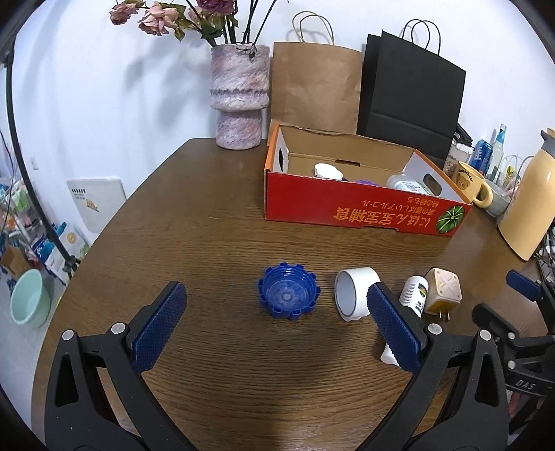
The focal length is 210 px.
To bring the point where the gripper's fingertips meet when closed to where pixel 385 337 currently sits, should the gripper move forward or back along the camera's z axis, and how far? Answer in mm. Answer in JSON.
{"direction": "back", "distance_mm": 53}

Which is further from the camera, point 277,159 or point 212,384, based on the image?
point 277,159

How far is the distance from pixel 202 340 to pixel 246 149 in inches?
15.79

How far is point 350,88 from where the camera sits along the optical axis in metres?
0.39

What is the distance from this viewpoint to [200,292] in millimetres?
185

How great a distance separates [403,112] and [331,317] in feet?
1.44

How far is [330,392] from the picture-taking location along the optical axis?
0.12m

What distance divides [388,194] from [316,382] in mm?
212

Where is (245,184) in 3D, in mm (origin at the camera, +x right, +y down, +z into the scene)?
(-49, -57, 340)

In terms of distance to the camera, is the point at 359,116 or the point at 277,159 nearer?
the point at 277,159

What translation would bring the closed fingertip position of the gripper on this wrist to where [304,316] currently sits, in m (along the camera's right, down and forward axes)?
(0.025, 0.051, 0.044)

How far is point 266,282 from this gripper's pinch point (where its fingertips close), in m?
0.06

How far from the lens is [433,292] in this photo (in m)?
0.16

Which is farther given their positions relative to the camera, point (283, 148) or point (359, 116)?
point (359, 116)

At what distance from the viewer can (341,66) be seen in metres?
0.36

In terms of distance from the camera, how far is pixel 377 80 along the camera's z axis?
0.33 m

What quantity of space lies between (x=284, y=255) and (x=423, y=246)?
0.20 m

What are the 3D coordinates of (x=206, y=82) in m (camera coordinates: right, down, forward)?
(-0.176, -0.348, 0.442)

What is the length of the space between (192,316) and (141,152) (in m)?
0.62

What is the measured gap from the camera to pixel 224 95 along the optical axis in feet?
1.19

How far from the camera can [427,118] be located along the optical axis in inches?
14.11

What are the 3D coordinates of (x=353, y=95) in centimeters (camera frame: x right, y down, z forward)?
(17.2, -27.5, 39.5)

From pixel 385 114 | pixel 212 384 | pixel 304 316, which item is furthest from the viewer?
pixel 385 114

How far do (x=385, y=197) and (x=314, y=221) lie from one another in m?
0.10

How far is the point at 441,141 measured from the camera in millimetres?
382

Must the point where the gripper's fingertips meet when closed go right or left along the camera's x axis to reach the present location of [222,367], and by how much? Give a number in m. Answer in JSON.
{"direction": "left", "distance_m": 0.041}

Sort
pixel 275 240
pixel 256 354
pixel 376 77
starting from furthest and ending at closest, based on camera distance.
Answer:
pixel 376 77 > pixel 275 240 > pixel 256 354
